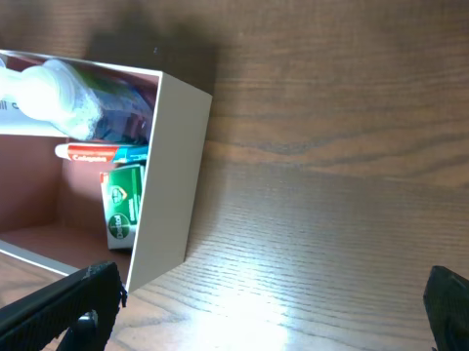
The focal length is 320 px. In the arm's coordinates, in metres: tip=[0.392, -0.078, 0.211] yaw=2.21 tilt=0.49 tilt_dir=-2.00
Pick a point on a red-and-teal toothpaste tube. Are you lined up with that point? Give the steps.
Red-and-teal toothpaste tube: pixel (74, 151)
Where the gripper would land: (326, 209)
Error right in the image: about -0.282 m
Error up in the image: about 0.059 m
Image right, in the arm's axes = (cos(yaw), sin(yaw)) = (cos(2.21), sin(2.21)) = (-0.597, 0.803)
Image up, in the arm's axes = (-sin(yaw), cos(yaw)) = (-0.803, -0.597)
Move = error right * image right + error up * image up = -0.282 * (-0.597, 0.803) + 0.059 * (-0.803, -0.597) = (0.121, -0.262) m
New position = tip + move = (0.392, -0.078) + (0.121, -0.262) = (0.513, -0.340) m
Length of the move = sqrt(0.121^2 + (-0.262)^2) = 0.289 m
Lined up (within 0.02 m)? 0.289 >= 0.02, so no
